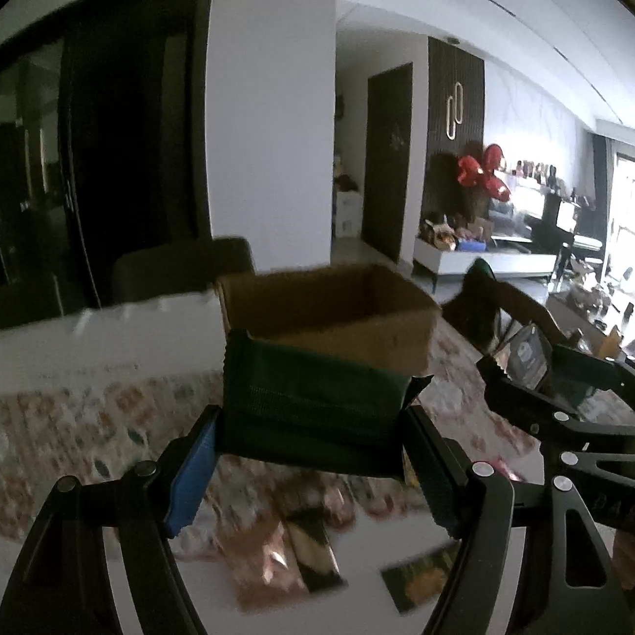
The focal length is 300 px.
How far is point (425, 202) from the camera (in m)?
2.32
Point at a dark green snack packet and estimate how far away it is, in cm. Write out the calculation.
Location: (312, 401)
Edge pixels: (301, 467), (329, 356)
Apparent span = √((329 − 301)² + (467 − 356)²) = 114 px
True span ≈ 4.4 cm
Distance = focal length × true span / apparent span = 300 × 4.4 / 114 = 11.6 cm
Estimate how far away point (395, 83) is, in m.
2.14
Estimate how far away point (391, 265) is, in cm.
290.0
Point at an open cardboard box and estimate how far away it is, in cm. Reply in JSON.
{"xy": [332, 308], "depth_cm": 44.1}
